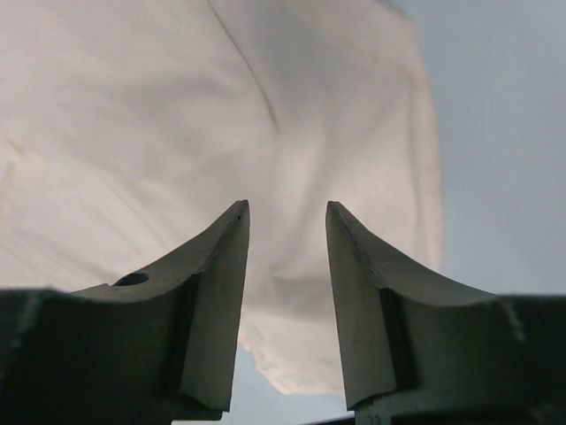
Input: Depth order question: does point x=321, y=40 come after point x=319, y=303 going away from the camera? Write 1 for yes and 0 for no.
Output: 0
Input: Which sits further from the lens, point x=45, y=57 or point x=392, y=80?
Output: Point x=45, y=57.
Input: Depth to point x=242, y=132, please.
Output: 20.6 centimetres.
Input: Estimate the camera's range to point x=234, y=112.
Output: 20.1 centimetres.
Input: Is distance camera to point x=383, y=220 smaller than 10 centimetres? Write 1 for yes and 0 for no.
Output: 0
